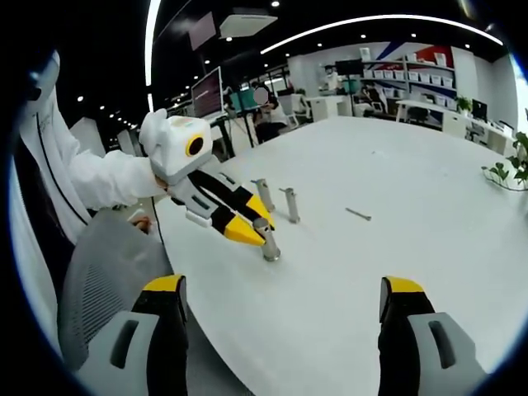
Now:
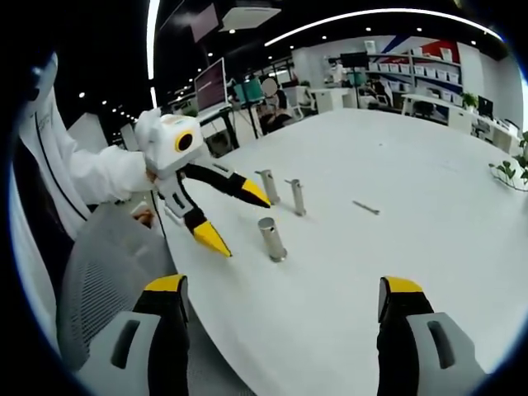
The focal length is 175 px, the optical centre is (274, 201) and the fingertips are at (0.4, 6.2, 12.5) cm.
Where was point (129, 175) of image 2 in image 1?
[136, 180]
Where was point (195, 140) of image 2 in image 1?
[205, 144]
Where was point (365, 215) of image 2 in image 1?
[359, 221]
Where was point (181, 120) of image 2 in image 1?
[191, 123]
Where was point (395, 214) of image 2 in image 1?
[388, 219]
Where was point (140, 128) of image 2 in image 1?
[146, 130]
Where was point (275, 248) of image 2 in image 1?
[270, 248]
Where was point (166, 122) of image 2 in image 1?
[175, 124]
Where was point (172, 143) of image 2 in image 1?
[183, 147]
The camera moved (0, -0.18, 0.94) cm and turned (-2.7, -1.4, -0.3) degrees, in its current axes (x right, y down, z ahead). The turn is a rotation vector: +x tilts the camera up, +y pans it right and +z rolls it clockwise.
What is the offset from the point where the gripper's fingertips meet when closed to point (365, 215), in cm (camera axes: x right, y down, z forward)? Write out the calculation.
In image 1: (359, 221)
Lens distortion: small
With the camera's turn undone = (359, 221) rotated by (2.7, 1.4, 0.3) degrees = (364, 213)
Parallax in y = 213 - 215 = -2 px, too small to triangulate
Estimated depth: about 25.2 cm
Right of the camera: about 14.5 cm
Down from the camera: about 2.3 cm
Offset = (right, down, depth) - fingertips = (14.5, 2.3, 25.2) - (0.4, 6.2, 12.5) = (14.1, -3.9, 12.7) cm
Between the fingers? no
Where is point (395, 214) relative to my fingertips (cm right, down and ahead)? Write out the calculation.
In image 1: (388, 219)
Lens distortion: too large to triangulate
Estimated depth: about 23.5 cm
Right of the camera: about 19.6 cm
Down from the camera: about 2.1 cm
Offset = (right, down, depth) - fingertips = (19.6, 2.1, 23.5) - (0.4, 6.2, 12.5) = (19.2, -4.1, 11.0) cm
Between the fingers? no
